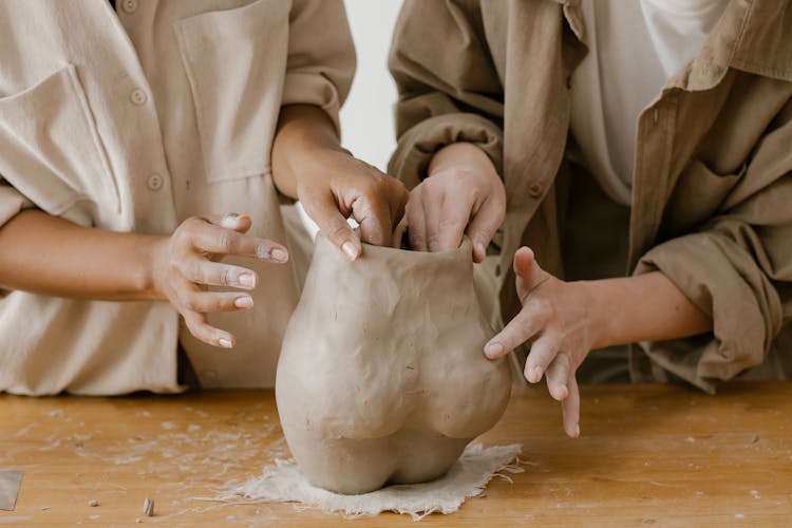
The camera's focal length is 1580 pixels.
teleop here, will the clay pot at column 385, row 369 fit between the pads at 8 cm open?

no

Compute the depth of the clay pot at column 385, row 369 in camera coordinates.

The clay pot at column 385, row 369 has a depth from the camera of 131.0 cm.

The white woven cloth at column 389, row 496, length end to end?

The longest visible dimension of the white woven cloth at column 389, row 496 is 26.1 cm.

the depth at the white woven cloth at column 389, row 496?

The z-distance from the camera to the white woven cloth at column 389, row 496 is 135.1 cm.

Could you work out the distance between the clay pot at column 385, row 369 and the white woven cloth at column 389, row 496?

The white woven cloth at column 389, row 496 lies at a distance from the clay pot at column 385, row 369 of about 12.0 cm.

